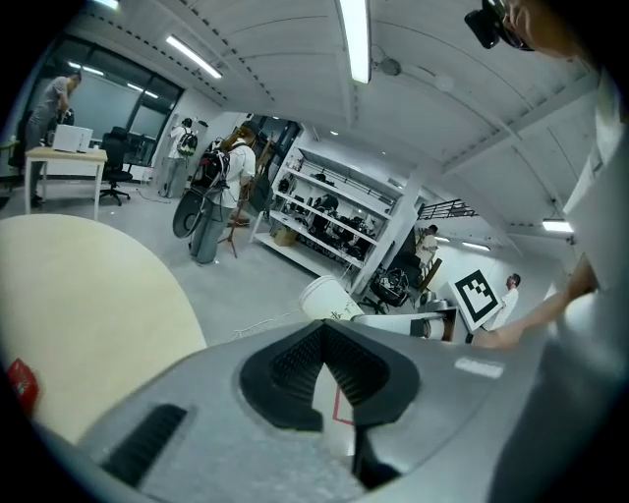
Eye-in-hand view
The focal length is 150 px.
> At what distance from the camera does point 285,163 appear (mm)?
2198 mm
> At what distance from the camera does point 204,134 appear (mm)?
2924 mm
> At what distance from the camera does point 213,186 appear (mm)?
1044 mm
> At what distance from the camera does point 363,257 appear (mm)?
2388 mm
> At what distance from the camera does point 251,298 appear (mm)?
1341 mm
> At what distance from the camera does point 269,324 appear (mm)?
1164 mm
